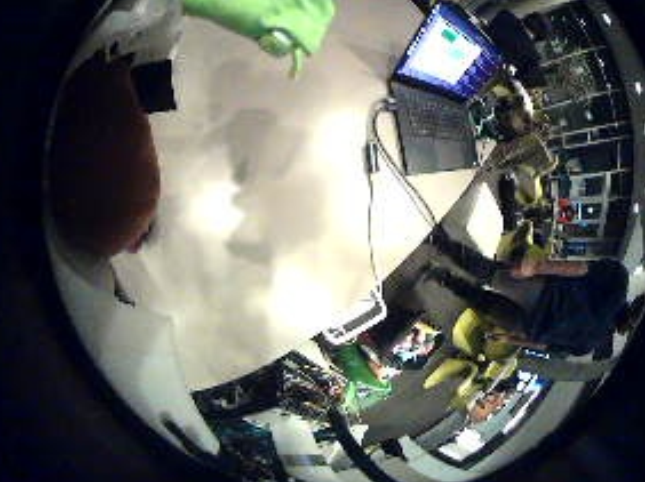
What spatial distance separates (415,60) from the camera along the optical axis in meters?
0.202

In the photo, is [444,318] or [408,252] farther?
[444,318]

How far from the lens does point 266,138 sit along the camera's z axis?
0.855 ft

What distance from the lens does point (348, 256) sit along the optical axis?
343 millimetres

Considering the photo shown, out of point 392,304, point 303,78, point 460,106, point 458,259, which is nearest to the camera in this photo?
point 303,78

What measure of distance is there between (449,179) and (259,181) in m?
0.486

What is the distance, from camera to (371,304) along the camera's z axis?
1.096 metres

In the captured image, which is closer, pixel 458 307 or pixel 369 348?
pixel 369 348

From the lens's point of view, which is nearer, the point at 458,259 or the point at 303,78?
the point at 303,78

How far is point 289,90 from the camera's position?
0.245 metres

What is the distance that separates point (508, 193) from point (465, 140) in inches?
88.58

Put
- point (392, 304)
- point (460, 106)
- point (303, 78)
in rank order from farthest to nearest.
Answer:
1. point (392, 304)
2. point (460, 106)
3. point (303, 78)

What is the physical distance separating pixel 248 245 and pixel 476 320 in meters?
2.679

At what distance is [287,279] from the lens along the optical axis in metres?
0.321

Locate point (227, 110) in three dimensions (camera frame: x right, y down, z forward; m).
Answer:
(-0.184, -0.213, 0.231)

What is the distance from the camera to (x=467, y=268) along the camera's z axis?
2.333ft

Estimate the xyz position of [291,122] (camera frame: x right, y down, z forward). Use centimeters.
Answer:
(-6.5, -20.8, 26.3)

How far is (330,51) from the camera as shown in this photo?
233mm

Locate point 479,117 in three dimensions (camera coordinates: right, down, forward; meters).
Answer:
(0.572, -0.419, 0.346)

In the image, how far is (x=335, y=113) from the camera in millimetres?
275

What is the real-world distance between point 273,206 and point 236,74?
0.893ft

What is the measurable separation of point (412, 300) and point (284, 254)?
1414mm

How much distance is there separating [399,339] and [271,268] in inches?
37.58
